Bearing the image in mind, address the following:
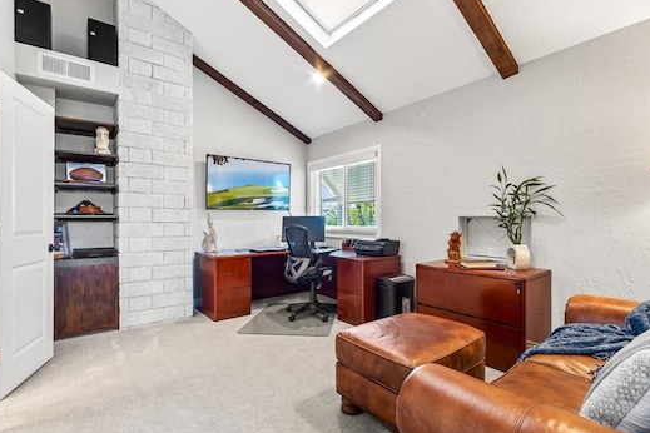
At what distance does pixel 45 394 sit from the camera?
87.6 inches

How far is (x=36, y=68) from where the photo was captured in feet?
10.3

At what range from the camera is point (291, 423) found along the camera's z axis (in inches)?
71.5

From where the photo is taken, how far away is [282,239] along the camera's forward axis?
4753mm

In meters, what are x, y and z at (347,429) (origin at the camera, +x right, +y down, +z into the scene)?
(0.12, 1.09, 1.76)

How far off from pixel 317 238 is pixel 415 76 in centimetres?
226

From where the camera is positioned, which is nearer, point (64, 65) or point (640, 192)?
point (640, 192)

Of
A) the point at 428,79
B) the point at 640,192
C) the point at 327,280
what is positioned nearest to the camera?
the point at 640,192

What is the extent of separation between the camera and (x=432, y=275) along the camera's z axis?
280 centimetres

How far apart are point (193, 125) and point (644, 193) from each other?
429cm

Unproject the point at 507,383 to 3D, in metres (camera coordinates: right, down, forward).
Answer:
(0.74, 0.67, 1.34)

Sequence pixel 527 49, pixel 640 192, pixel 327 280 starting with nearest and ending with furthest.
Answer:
pixel 640 192, pixel 527 49, pixel 327 280

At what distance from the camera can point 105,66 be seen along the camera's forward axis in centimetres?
341

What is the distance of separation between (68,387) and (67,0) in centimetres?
373

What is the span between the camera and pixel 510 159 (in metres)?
2.76

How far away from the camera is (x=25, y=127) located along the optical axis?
2.46 m

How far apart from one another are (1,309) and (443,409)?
263 cm

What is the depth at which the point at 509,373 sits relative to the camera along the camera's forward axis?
57.2 inches

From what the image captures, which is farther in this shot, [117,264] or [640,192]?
[117,264]

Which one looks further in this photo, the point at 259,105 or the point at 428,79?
the point at 259,105

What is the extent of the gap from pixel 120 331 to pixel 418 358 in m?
3.02

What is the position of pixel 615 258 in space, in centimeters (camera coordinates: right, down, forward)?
(194, 28, 218)

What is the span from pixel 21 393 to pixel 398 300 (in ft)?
9.32
